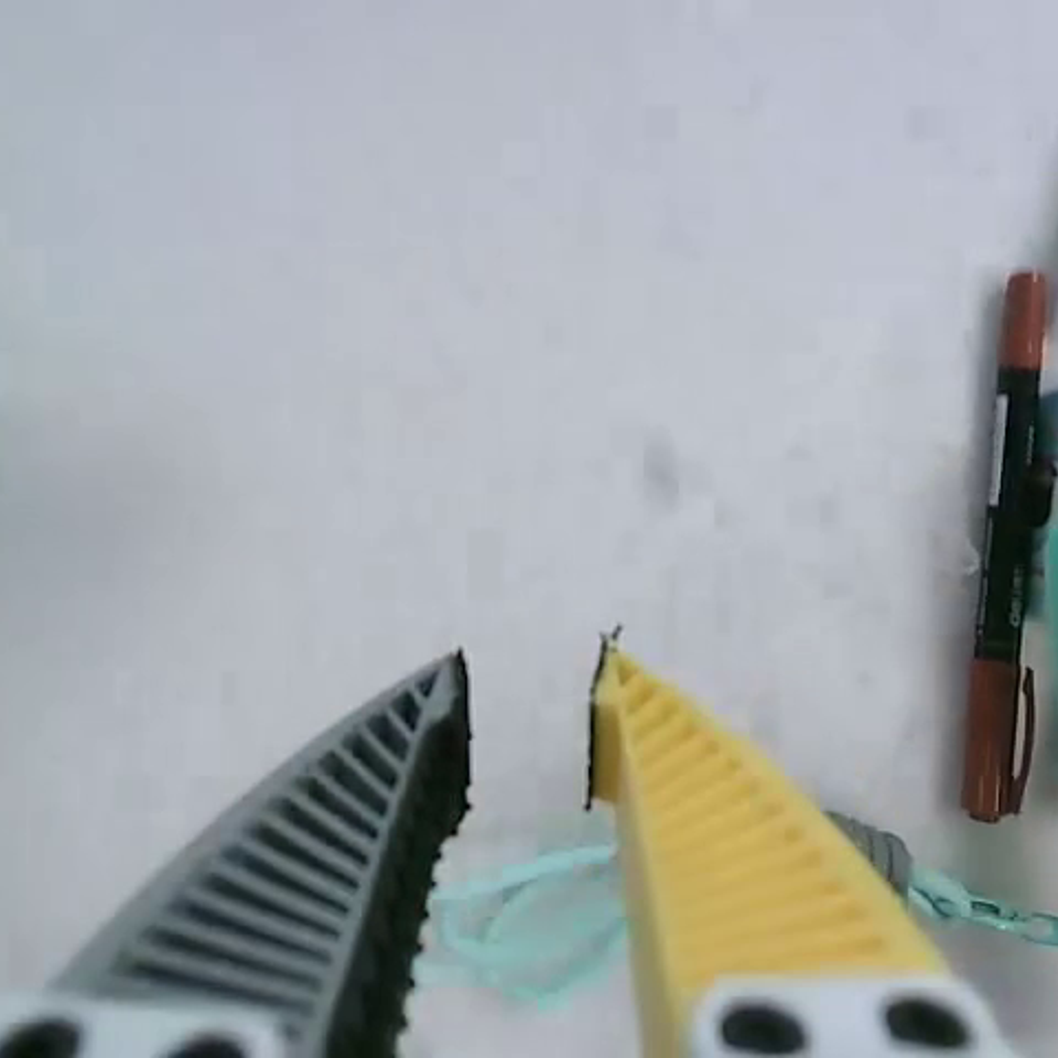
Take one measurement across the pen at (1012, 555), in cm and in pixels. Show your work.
Physical size ≈ 13.5 cm
Edges: (993, 821), (1033, 272)
Size in the image = √((1033 − 993)² + (821 − 272)²) = 550 px
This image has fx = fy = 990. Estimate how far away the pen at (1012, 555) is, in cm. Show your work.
Distance from the camera = focal length × physical size ÷ size in the image = 990 × 13.5 ÷ 550 = 24.3 cm
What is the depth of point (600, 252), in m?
0.25
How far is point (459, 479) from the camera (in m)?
0.26
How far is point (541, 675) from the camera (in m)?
0.26
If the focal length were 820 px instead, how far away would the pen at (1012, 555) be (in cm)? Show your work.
Distance from the camera = focal length × physical size ÷ size in the image = 820 × 13.5 ÷ 550 = 20.1 cm
